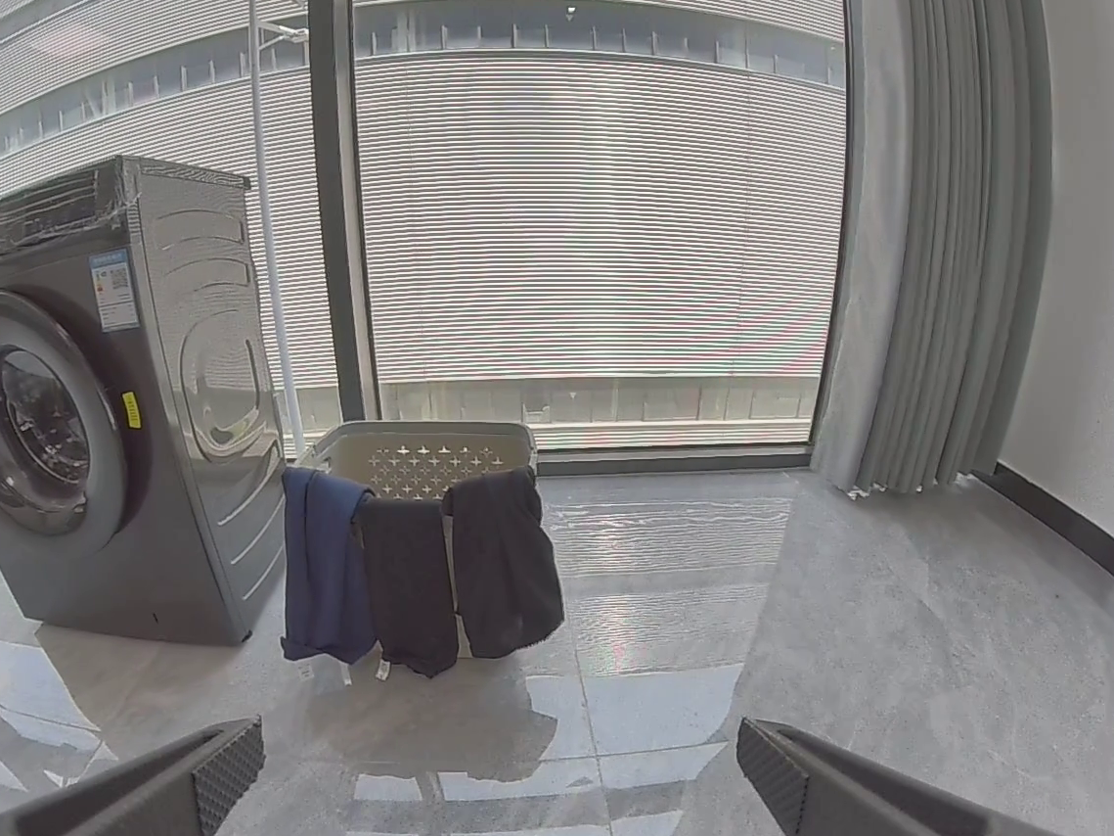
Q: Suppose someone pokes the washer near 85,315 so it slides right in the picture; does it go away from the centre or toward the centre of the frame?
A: toward the centre
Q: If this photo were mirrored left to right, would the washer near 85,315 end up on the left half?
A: no
